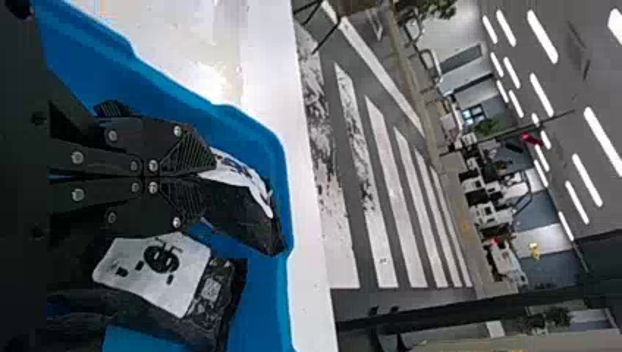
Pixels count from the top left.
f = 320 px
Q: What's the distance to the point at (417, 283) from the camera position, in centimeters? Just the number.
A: 311.7
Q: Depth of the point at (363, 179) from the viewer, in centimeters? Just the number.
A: 287.1
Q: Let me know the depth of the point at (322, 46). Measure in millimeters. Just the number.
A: 3135
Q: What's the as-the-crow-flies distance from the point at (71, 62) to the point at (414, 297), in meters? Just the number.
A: 3.186
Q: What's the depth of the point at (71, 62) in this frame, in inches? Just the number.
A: 8.1
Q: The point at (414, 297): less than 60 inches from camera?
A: Nope
